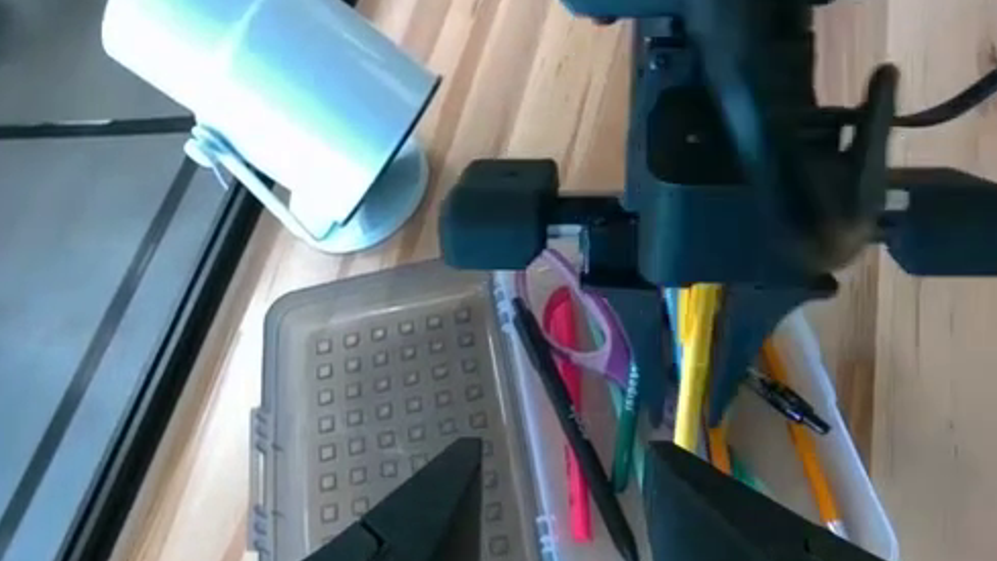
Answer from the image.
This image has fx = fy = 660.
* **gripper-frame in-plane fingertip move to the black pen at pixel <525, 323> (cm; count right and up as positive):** [-0.5, -4.7]
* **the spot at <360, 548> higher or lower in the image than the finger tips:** lower
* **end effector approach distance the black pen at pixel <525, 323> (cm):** 24.4
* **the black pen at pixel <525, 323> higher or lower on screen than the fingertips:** higher
